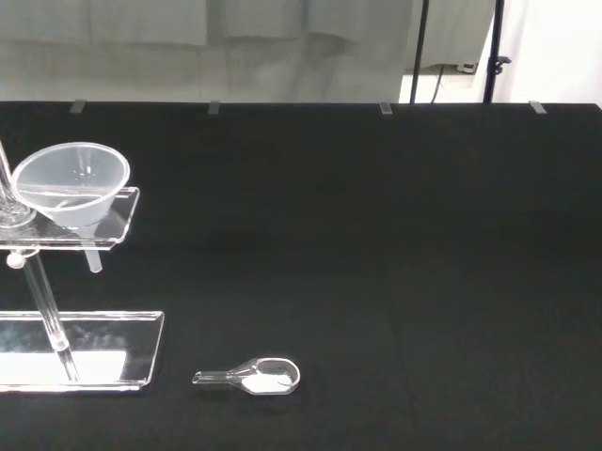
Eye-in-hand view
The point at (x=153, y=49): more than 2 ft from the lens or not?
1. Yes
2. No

1

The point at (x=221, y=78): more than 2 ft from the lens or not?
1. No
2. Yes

2

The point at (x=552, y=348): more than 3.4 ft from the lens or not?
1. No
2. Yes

1

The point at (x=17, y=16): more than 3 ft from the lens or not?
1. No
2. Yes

2

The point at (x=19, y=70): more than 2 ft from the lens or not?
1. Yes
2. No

1

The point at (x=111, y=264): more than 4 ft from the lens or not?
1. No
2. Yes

1

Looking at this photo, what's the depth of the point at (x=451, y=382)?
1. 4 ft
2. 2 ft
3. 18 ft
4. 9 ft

2

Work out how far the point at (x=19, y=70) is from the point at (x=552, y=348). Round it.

4 ft

